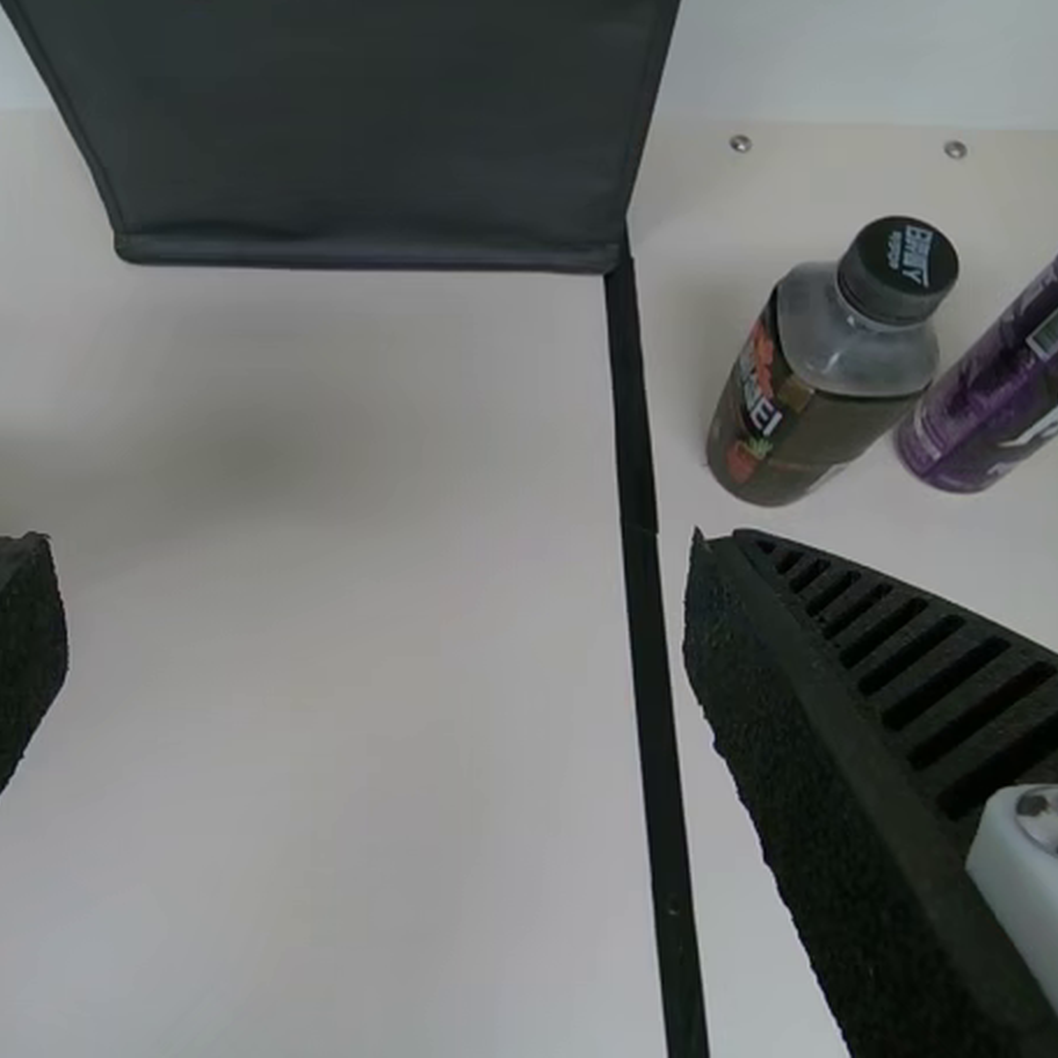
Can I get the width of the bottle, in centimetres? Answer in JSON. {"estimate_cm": 7.4}
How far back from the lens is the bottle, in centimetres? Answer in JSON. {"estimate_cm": 37.1}
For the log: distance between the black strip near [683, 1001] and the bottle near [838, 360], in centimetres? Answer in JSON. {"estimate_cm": 27.6}
